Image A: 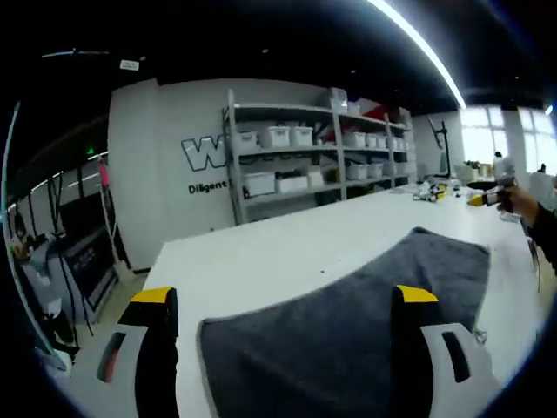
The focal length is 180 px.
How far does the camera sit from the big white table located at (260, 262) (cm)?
approx. 52.3 centimeters
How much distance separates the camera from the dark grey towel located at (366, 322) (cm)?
approx. 24.2 centimeters
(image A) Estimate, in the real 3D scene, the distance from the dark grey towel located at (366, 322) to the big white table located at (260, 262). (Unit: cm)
approx. 34.8 centimeters
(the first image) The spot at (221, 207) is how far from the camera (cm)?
approx. 283.9 centimeters
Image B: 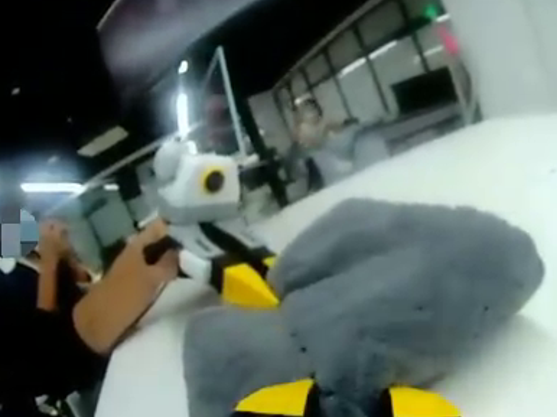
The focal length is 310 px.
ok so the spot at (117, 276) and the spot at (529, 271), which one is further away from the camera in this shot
the spot at (117, 276)
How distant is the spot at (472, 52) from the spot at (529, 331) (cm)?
approx. 275.4 centimeters
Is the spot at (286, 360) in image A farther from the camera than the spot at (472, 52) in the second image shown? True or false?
false
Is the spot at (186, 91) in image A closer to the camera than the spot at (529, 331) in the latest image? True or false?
false
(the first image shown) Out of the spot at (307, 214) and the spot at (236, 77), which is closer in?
the spot at (307, 214)
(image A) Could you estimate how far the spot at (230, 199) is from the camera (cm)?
approx. 288.9 centimeters
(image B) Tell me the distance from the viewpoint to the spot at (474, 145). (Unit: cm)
approx. 57.2 centimeters
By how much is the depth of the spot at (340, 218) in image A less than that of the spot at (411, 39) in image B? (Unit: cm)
235.8 centimeters
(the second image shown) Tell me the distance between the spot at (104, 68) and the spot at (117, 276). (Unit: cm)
approx. 81.5 centimeters
